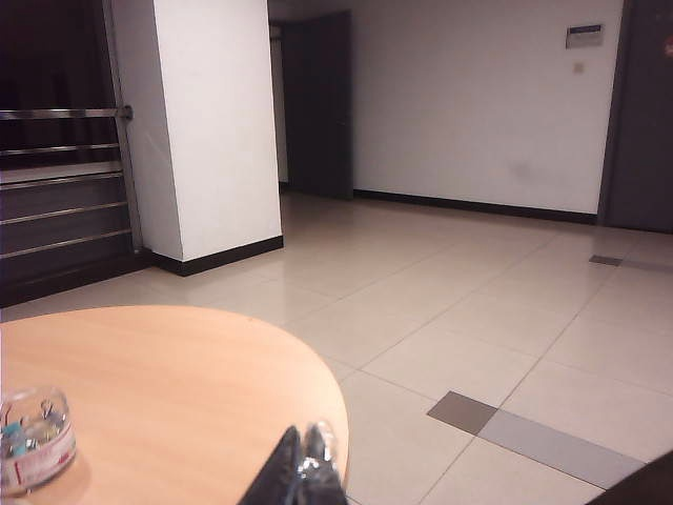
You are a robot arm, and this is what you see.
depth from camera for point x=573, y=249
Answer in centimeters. 358.1 centimeters.
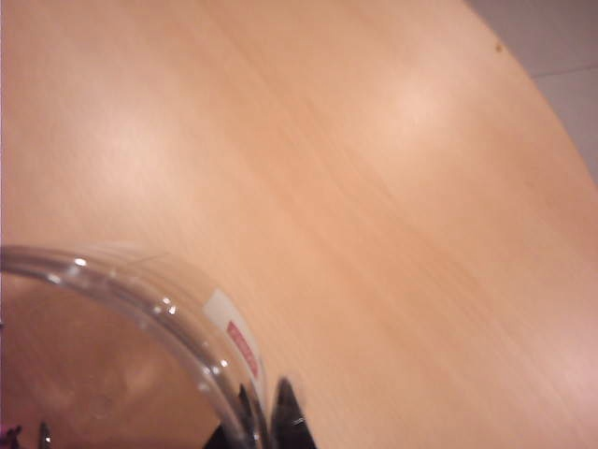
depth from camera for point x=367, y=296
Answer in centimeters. 21.9 centimeters.
